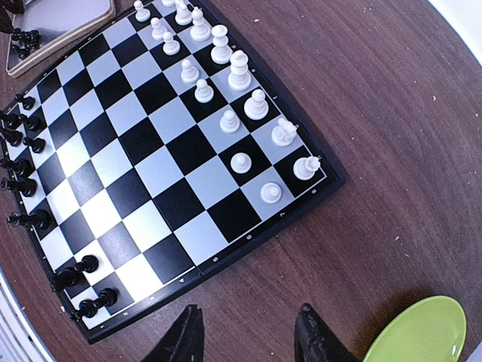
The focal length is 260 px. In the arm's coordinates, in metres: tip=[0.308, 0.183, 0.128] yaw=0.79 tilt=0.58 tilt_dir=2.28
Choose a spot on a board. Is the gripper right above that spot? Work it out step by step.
Board: at (141, 191)
Going straight down, the gripper lands at: (242, 266)
Offset right in the image: about -0.081 m
Offset up in the image: about 0.062 m
Image right, in the arm's axes = (cos(yaw), sin(yaw)) = (cos(0.79), sin(0.79)) = (0.704, 0.710)
Image up, in the arm's axes = (-sin(yaw), cos(yaw)) = (-0.710, 0.704)
Move = offset right * image right + offset up * image up = -0.081 * (0.704, 0.710) + 0.062 * (-0.710, 0.704) = (-0.101, -0.014) m
New position = tip + move = (0.308, 0.183) + (-0.101, -0.014) = (0.207, 0.169) m
Length of the move = sqrt((-0.101)^2 + (-0.014)^2) = 0.102 m
Lined up (within 0.02 m)? 0.102 >= 0.02, so no
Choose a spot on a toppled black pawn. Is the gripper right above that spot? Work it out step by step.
Toppled black pawn: at (25, 186)
Going straight down, the gripper lands at: (242, 266)
Offset right in the image: about -0.207 m
Offset up in the image: about 0.065 m
Image right, in the arm's axes = (cos(yaw), sin(yaw)) = (cos(0.79), sin(0.79)) = (0.704, 0.710)
Image up, in the arm's axes = (-sin(yaw), cos(yaw)) = (-0.710, 0.704)
Move = offset right * image right + offset up * image up = -0.207 * (0.704, 0.710) + 0.065 * (-0.710, 0.704) = (-0.192, -0.101) m
New position = tip + move = (0.308, 0.183) + (-0.192, -0.101) = (0.116, 0.082) m
Length of the move = sqrt((-0.192)^2 + (-0.101)^2) = 0.217 m
Lined up (within 0.02 m)? 0.217 >= 0.02, so no
